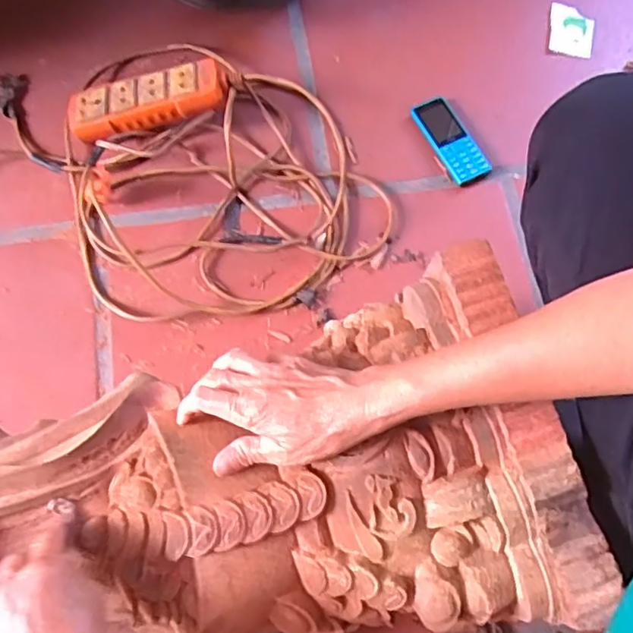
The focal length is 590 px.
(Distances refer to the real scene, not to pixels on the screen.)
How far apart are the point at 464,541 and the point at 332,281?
35.1 centimetres

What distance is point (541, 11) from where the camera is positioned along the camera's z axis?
0.849 metres

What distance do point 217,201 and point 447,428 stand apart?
420mm

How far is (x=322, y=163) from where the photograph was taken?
2.513 ft

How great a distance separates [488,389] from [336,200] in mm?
395

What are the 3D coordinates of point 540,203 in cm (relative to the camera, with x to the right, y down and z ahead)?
(15.3, -7.8, 40.2)

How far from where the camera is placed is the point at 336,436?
0.402 m

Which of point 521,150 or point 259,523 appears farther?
point 521,150

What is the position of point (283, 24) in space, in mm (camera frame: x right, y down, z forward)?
(-44, -391, 789)

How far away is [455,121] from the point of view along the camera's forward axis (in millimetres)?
763

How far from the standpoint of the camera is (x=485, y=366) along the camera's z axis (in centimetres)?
37.6

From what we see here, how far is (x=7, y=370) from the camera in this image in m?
0.659

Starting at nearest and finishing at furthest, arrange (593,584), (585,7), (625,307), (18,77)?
(625,307) < (593,584) < (18,77) < (585,7)

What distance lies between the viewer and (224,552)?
0.416 meters

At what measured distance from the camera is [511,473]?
42.7 centimetres

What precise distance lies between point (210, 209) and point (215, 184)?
32 millimetres

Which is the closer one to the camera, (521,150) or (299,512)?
(299,512)

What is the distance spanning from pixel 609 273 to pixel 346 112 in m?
0.488

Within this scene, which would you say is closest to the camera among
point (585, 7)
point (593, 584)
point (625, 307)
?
point (625, 307)

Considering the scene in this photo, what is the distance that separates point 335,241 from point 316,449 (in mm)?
346

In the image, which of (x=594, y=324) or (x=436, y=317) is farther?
(x=436, y=317)

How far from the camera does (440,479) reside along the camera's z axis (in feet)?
1.401

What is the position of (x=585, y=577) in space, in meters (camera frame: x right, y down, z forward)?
(0.184, 0.179, 0.402)
